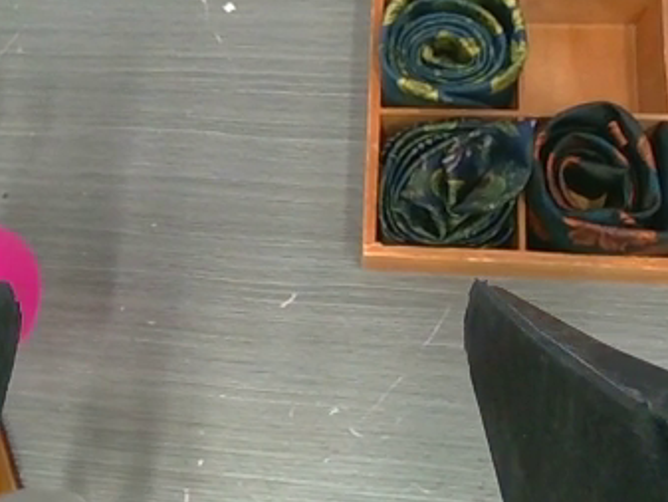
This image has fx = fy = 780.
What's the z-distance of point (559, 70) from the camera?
About 51.6 centimetres
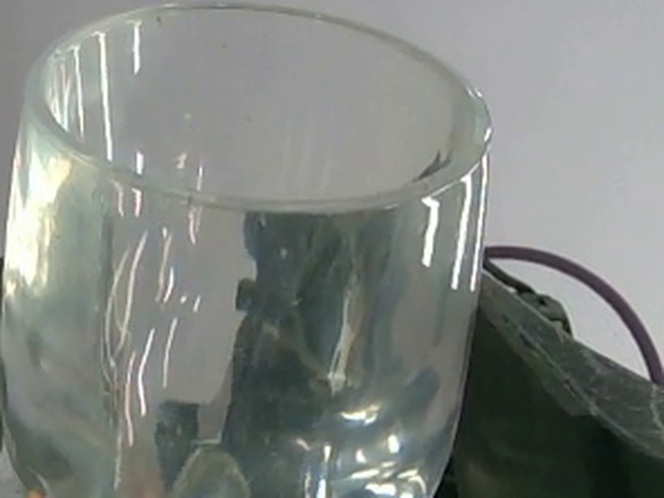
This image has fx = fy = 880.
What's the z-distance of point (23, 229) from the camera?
About 11.1 centimetres
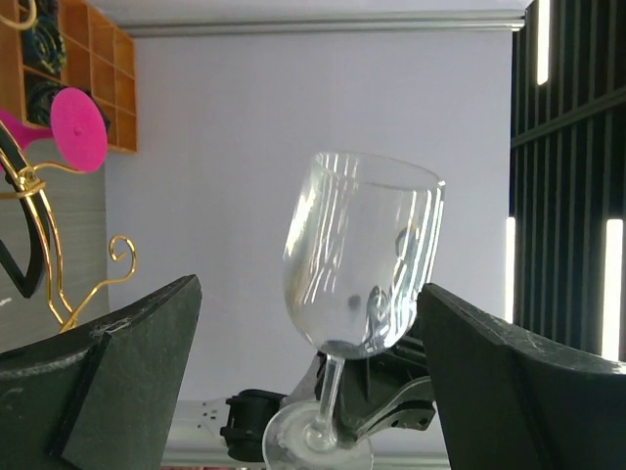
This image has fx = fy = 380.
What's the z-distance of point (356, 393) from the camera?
About 26.6 centimetres
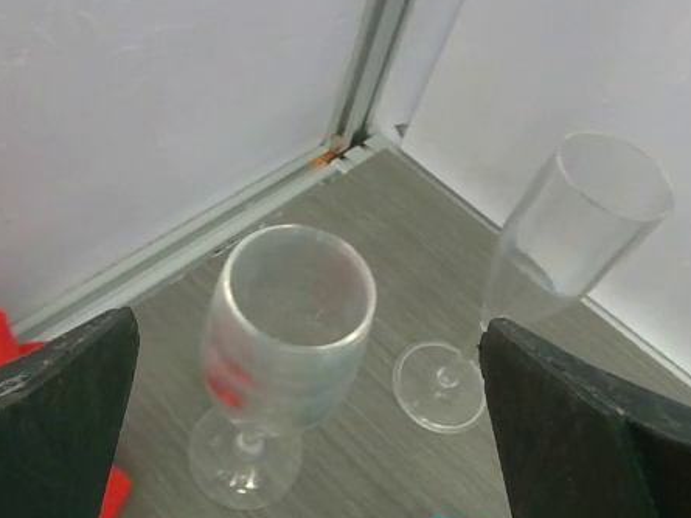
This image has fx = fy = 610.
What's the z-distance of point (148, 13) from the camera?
About 33.3 centimetres
